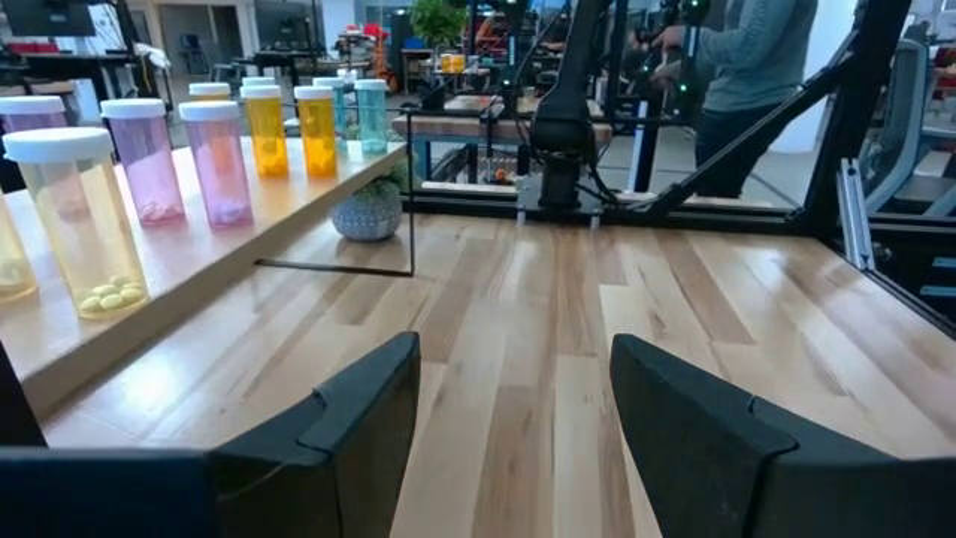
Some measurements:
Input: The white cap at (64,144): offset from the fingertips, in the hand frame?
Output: Approximately 14.6 centimetres to the left, 4.2 centimetres up and 6.4 centimetres forward.
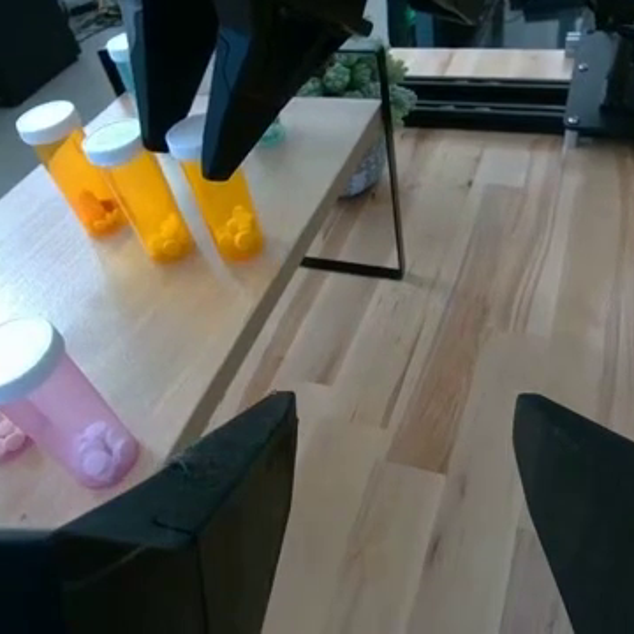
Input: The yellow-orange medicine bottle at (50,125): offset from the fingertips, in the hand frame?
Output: Approximately 15.0 centimetres to the left, 5.1 centimetres up and 16.9 centimetres forward.
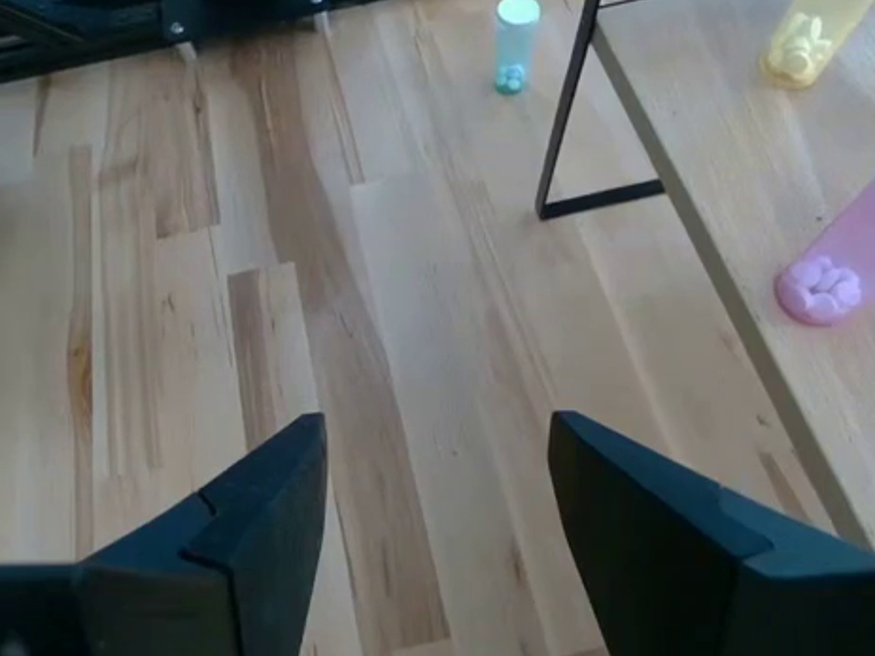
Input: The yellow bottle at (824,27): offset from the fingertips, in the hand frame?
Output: Approximately 14.3 centimetres to the right, 8.1 centimetres up and 14.4 centimetres forward.
